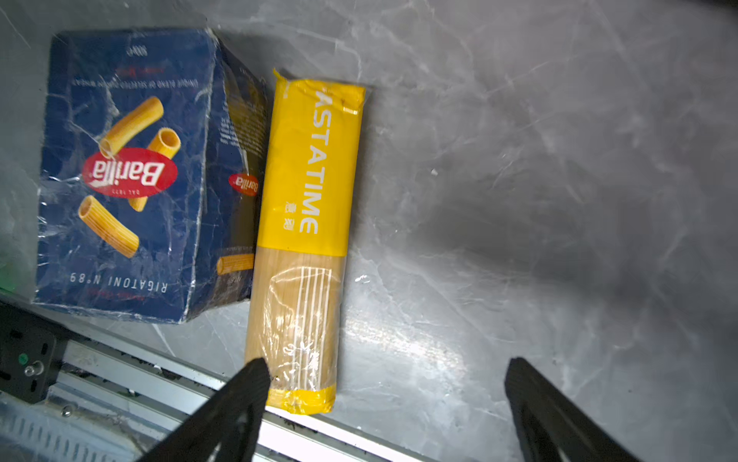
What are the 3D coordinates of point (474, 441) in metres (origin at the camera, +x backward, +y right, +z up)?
(-0.229, 0.084, -0.179)

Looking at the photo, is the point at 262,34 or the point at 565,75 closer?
the point at 565,75

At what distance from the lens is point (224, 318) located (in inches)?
9.95

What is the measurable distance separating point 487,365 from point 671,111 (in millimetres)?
258

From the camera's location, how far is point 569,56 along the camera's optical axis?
0.23m

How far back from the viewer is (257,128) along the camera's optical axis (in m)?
0.22

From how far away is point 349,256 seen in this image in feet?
0.80

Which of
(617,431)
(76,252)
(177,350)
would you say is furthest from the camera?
(177,350)

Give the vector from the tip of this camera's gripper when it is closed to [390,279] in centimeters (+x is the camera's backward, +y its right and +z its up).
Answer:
(-14.4, 1.0, 0.4)

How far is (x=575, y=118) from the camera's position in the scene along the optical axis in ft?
0.75

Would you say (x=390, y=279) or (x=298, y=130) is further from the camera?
(x=390, y=279)

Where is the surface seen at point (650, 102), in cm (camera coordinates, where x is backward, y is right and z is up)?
(-22.2, 23.4, 9.8)

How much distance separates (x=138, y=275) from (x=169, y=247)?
0.03 meters

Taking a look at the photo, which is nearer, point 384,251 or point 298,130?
point 298,130

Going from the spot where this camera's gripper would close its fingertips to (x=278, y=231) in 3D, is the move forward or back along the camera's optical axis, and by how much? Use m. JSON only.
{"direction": "forward", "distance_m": 0.117}

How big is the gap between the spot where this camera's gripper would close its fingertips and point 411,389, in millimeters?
168

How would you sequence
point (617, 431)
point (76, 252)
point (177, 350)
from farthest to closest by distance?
point (177, 350)
point (617, 431)
point (76, 252)

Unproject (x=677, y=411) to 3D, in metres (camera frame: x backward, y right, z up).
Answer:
(-0.215, 0.249, -0.146)

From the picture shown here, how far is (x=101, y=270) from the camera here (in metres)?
0.19

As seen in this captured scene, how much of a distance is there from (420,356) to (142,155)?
26.9cm

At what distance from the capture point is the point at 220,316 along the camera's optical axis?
0.831ft

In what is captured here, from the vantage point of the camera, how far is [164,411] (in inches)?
10.12

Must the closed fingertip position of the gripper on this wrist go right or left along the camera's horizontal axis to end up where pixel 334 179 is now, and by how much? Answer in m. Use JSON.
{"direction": "left", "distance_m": 0.037}

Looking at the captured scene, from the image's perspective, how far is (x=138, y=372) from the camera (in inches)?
10.21

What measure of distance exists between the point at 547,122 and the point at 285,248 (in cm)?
24.8

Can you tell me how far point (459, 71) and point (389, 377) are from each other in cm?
27.0

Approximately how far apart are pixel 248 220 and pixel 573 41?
31.8cm
